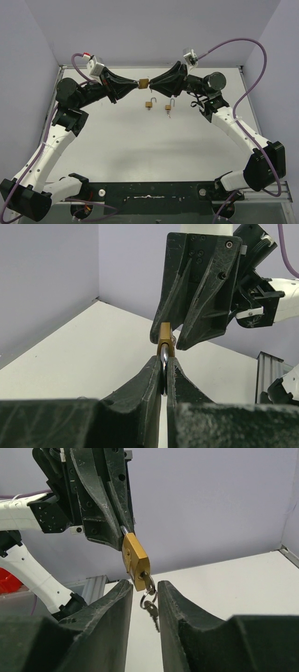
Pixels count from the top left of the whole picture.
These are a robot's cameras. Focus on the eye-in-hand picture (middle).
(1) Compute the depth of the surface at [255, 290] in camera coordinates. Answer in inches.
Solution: 12.5 in.
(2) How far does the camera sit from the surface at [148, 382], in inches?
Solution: 3.8 in.
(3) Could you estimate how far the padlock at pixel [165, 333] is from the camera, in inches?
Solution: 6.3 in.
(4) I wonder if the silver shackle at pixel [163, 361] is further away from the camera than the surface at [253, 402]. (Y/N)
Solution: N.
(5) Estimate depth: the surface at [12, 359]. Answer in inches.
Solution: 27.0 in.
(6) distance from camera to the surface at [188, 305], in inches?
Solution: 9.7 in.
